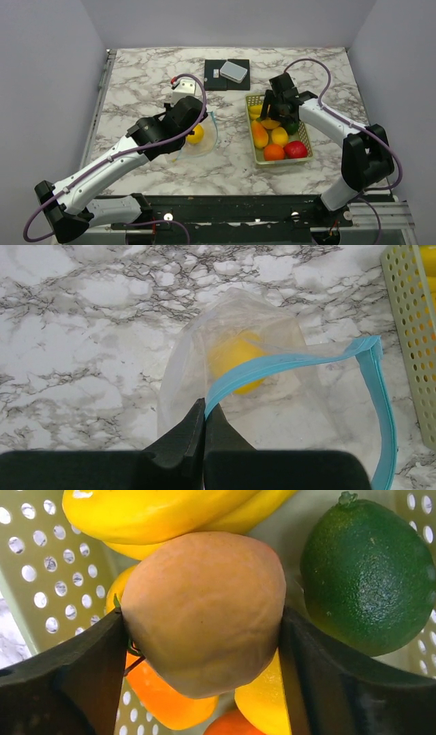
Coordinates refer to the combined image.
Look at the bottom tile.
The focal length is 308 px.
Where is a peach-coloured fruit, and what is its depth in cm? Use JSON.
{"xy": [203, 608], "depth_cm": 11.3}
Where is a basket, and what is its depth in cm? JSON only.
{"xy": [31, 542], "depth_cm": 15.8}
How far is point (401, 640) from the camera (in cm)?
14.7
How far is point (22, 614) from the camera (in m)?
0.15
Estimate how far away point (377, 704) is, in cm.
4.9
